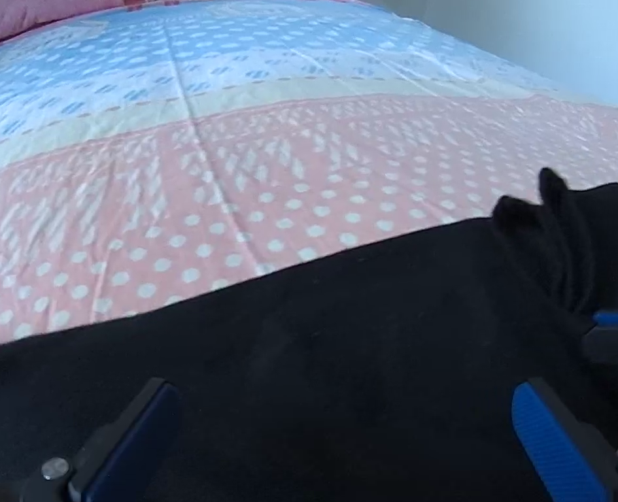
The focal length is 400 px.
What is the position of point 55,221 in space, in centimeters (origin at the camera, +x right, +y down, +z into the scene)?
(-17.5, -2.2, 23.5)

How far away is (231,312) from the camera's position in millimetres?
172

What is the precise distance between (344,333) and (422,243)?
7.0 cm

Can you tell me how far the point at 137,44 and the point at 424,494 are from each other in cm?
76.9

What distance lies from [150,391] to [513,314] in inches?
6.19

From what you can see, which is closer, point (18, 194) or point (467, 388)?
point (467, 388)

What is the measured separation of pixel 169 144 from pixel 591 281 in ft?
1.037

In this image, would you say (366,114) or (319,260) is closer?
(319,260)

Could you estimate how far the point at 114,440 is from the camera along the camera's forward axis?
7.7cm

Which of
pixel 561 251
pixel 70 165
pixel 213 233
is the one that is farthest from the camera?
pixel 70 165

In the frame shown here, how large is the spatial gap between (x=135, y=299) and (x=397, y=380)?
13.5 centimetres

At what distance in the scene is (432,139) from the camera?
335 mm

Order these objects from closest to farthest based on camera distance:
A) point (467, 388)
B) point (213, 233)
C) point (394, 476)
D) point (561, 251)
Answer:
point (394, 476)
point (467, 388)
point (561, 251)
point (213, 233)

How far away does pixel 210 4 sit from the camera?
1007 mm

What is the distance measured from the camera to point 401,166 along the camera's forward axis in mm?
289

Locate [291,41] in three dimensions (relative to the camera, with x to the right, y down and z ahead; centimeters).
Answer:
(-3.6, -35.7, 61.6)

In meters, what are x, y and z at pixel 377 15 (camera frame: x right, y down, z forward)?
(0.187, -0.699, 1.023)

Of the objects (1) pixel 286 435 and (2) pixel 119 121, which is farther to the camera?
(2) pixel 119 121

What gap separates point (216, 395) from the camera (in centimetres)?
14.3

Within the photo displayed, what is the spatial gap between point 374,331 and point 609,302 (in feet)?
0.431

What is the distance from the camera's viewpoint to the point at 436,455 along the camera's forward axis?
127 mm

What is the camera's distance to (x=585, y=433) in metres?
0.068

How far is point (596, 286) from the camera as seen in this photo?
0.562ft
